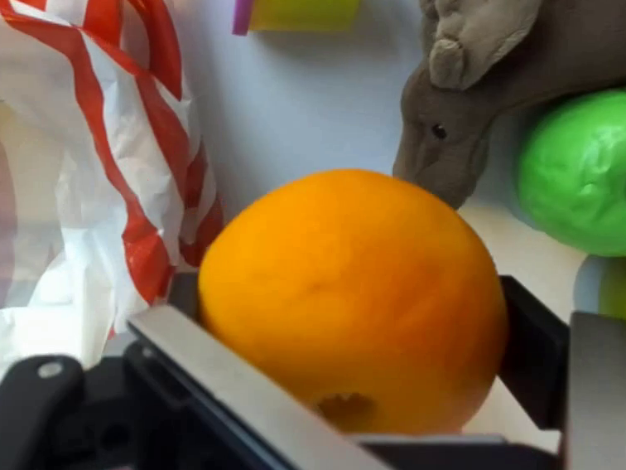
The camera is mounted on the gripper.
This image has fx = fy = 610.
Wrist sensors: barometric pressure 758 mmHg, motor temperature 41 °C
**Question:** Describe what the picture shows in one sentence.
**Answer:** A gripper is around an orange fruit above a pale surface, with a red-and-white striped plastic bag, a grey-brown plush animal and a shiny green round object nearby.

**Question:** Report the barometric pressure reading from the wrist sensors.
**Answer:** 758 mmHg

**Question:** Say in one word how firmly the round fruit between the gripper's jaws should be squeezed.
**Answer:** Gently

**Question:** Between pixel (257, 411) and the bright green fruit @ (617, 172), what's the distance?
**Answer:** Approx. 0.239 metres.

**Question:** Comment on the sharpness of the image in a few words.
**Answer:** Slightly soft and blurry

**Question:** What's the distance from my viewpoint to the orange @ (352, 296)?
**Answer:** Approx. 0.122 metres.

**Question:** How far is the bright green fruit @ (617, 172) from me, looking through this camera?
**Answer:** Approx. 0.279 metres.

